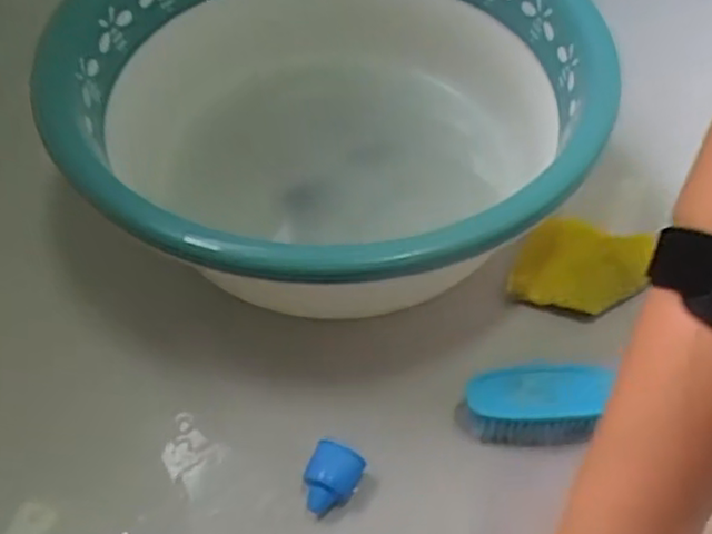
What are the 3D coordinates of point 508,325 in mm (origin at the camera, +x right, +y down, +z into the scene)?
(109, 41, 551)

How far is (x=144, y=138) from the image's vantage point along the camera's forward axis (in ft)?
1.993

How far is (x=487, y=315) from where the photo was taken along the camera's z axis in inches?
22.58

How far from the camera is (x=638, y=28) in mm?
863

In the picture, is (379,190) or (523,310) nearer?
(523,310)

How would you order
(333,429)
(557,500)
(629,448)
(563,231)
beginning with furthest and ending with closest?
(563,231)
(333,429)
(557,500)
(629,448)

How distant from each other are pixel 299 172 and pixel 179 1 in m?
0.160

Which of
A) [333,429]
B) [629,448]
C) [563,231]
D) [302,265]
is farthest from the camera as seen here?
[563,231]

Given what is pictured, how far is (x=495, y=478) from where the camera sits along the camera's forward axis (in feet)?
1.578

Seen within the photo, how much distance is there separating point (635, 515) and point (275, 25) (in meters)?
0.537

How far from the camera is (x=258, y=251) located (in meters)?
0.426

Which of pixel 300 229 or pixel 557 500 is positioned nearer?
pixel 557 500

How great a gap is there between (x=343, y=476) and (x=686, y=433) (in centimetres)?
26.0

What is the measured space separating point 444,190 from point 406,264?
10.00 inches

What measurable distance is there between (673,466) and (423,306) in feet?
1.080

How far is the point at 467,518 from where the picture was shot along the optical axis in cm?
46.6

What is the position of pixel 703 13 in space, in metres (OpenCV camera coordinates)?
(0.380, -0.277, 0.843)

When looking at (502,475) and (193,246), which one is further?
(502,475)

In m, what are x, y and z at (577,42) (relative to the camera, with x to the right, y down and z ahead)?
(0.155, -0.156, 0.543)

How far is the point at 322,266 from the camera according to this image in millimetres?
418

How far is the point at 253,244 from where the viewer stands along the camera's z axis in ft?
1.411

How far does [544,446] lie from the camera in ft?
1.603

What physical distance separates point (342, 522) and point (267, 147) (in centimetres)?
31.0
